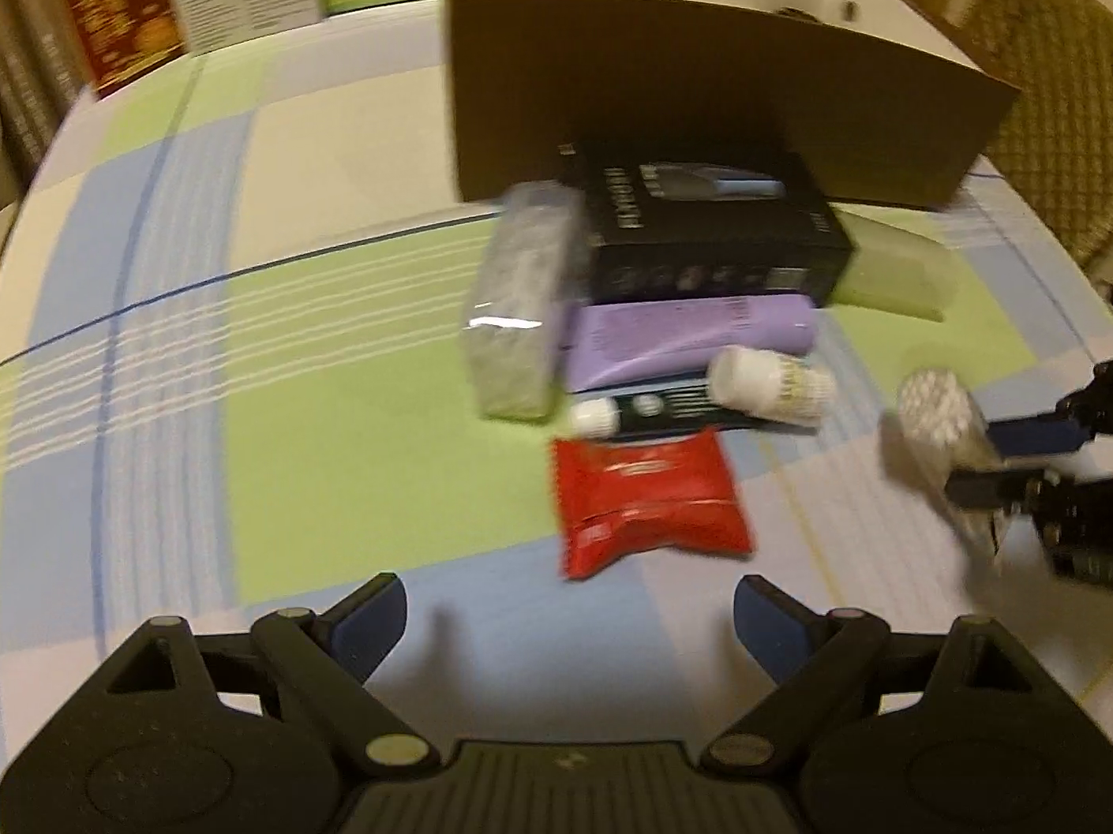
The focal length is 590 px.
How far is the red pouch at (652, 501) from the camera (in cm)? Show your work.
Actual span ≈ 6.4 cm
Endpoints: (556, 511), (738, 494)
Span in the image = √((738 − 556)² + (511 − 494)²) = 183 px
Distance from the camera = focal length × actual span ÷ span in the image = 590 × 6.4 ÷ 183 = 20.6 cm
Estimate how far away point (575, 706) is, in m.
0.184
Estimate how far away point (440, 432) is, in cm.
22.1
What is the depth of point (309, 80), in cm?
32.6
